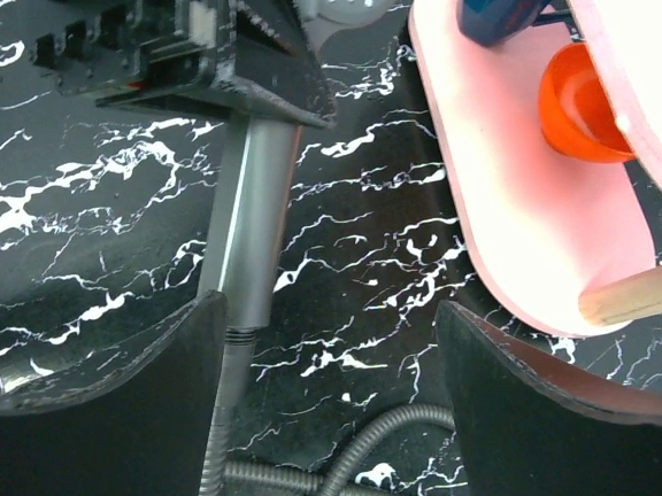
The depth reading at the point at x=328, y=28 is 0.18 meters.
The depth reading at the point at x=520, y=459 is 0.08 meters.
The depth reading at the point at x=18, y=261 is 0.31 meters.
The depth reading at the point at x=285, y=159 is 0.18 meters.
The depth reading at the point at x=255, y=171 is 0.17 meters.
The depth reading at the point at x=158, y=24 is 0.11 meters.
